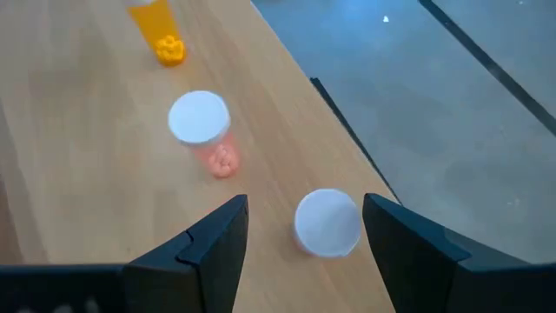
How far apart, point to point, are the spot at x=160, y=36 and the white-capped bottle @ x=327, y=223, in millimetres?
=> 168
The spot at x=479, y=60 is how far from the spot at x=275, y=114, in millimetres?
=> 1659
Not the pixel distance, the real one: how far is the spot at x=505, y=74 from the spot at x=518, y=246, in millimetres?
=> 845
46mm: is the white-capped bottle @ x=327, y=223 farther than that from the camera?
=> yes
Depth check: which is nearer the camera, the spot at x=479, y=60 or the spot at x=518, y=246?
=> spot at x=518, y=246
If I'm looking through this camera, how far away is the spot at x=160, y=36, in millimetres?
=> 190
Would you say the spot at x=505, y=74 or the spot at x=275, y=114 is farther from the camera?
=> spot at x=505, y=74
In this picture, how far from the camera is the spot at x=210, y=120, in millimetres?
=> 124
